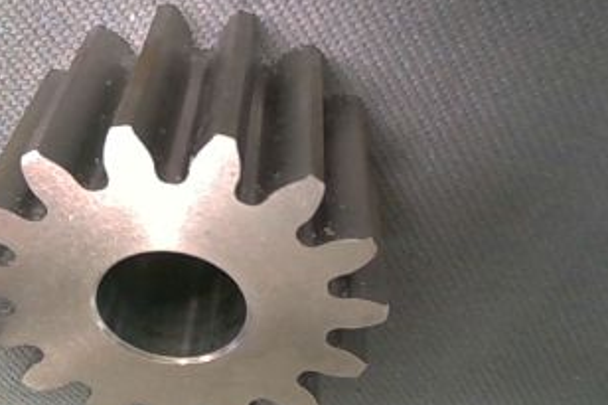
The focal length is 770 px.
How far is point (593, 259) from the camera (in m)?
0.099
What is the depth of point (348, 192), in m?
0.073
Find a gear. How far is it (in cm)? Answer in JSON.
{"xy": [174, 220], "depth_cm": 6.7}
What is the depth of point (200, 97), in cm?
7.4
